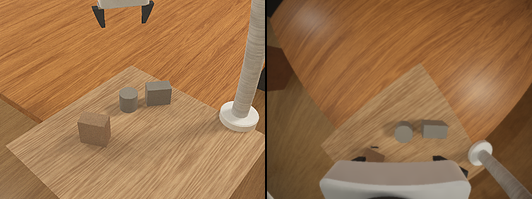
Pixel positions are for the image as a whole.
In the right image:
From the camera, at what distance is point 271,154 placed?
133.2 centimetres

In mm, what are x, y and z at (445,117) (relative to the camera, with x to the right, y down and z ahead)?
(129, 48, 344)

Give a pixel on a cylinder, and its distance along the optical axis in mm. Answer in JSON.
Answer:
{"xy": [403, 132], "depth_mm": 305}

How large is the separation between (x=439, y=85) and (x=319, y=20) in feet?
1.49

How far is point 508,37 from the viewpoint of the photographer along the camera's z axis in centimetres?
30.5

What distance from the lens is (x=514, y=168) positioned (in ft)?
1.18

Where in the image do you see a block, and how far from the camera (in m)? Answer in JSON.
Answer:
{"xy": [433, 129], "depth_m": 0.296}

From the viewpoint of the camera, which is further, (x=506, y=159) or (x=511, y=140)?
(x=511, y=140)

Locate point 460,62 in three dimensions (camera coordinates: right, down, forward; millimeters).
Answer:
(168, -107, 327)

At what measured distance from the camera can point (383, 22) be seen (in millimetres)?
326

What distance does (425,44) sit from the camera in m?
0.33

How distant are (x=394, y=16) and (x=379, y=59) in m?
0.14

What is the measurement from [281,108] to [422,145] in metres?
1.85

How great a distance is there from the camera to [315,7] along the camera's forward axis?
0.33 meters

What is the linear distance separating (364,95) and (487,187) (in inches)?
25.97

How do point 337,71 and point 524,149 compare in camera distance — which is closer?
point 337,71

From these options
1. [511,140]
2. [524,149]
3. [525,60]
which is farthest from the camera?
[511,140]

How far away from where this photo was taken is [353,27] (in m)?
0.33

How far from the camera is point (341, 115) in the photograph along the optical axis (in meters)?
0.36
